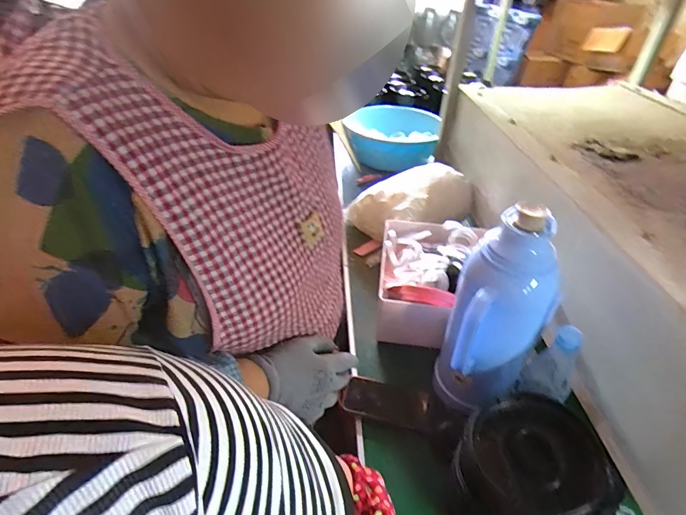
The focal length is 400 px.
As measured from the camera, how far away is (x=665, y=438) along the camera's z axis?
49.3 centimetres

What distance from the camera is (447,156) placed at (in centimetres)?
126.5

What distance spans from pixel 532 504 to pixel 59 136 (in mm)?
567

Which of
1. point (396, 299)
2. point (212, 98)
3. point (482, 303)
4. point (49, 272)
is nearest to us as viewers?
point (49, 272)

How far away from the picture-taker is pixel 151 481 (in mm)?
156

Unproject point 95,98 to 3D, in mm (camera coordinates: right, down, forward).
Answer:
(-183, -117, 297)

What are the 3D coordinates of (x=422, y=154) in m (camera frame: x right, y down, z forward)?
(0.282, -0.364, 1.426)

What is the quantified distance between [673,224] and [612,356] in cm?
21.5

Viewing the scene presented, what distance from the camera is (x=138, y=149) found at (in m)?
0.315

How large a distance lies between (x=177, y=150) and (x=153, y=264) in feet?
0.329

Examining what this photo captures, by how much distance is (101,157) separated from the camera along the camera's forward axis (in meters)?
0.292

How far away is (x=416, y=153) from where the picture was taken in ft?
4.625

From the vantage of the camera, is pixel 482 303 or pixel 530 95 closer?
pixel 482 303

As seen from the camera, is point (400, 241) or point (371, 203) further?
point (371, 203)

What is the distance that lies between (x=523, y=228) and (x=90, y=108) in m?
0.482

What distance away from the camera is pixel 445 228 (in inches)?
36.77

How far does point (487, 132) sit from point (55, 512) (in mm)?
1172

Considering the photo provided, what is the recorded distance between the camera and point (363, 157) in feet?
4.680

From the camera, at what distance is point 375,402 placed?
0.702 meters

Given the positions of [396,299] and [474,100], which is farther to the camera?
[474,100]

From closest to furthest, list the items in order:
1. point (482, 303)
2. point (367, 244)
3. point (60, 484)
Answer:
point (60, 484) → point (482, 303) → point (367, 244)

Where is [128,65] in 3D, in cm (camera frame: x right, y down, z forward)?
(-17.3, -15.5, 32.4)

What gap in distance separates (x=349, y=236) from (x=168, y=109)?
2.496 ft
